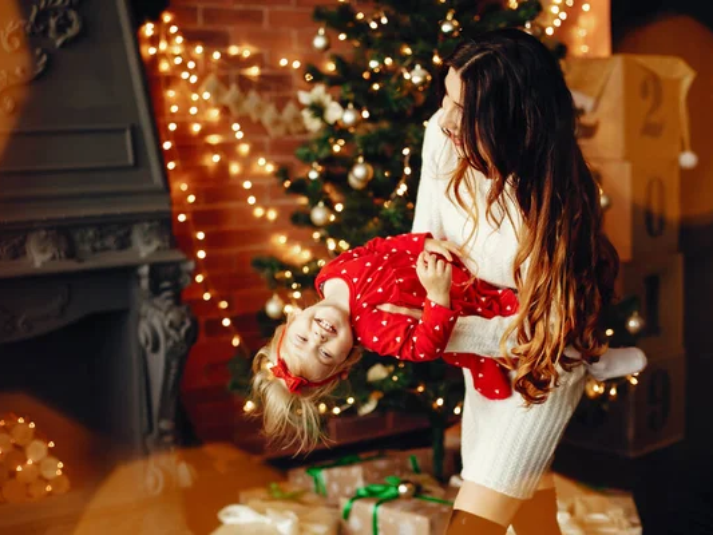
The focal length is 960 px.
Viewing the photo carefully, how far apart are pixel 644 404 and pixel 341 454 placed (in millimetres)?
1199

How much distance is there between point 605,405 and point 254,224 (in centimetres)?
144

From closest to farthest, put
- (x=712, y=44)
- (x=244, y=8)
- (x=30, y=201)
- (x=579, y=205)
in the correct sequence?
(x=579, y=205), (x=30, y=201), (x=244, y=8), (x=712, y=44)

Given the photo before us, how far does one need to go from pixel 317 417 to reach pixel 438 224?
0.47 meters

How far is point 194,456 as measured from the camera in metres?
3.46

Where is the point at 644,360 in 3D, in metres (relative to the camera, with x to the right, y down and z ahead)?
(0.58, 0.19, 1.95)

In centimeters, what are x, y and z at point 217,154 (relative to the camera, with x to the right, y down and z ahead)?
(-51, -41, 353)

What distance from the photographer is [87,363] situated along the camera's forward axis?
3354 millimetres

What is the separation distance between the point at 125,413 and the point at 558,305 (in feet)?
6.26

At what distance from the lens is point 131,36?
289 centimetres

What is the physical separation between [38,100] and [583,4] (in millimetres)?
2539

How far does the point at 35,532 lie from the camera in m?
3.02

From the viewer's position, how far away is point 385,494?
9.52 feet

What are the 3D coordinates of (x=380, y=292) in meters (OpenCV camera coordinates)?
(0.04, 0.05, 1.79)

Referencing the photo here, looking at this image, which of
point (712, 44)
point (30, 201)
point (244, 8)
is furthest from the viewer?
point (712, 44)

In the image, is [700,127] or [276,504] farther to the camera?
[700,127]

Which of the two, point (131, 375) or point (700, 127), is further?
point (700, 127)

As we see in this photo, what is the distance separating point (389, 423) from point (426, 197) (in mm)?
2181

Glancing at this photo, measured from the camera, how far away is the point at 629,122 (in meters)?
3.62

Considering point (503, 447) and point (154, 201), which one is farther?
point (154, 201)

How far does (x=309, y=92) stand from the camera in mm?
3319

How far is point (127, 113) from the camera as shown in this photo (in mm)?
2918

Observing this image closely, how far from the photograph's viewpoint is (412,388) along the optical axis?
299cm
